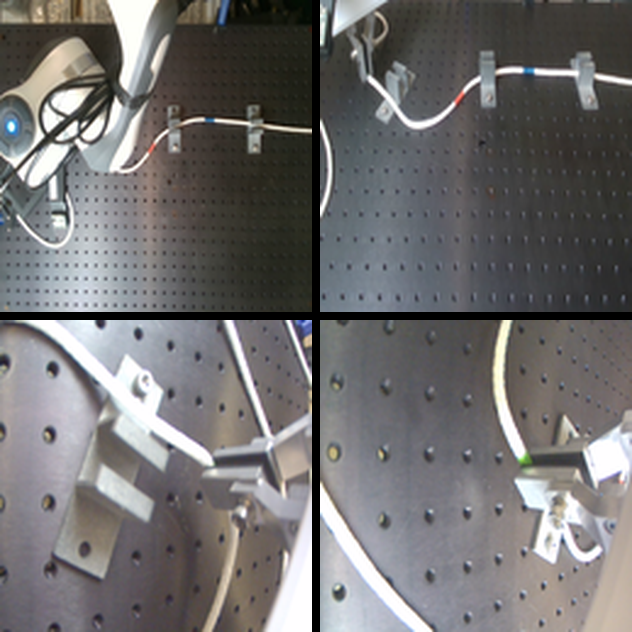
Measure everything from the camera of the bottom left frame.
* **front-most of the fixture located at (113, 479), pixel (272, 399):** The fixture located at (113, 479).
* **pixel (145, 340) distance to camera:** 0.15m.
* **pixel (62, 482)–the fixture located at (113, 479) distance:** 0.03m.
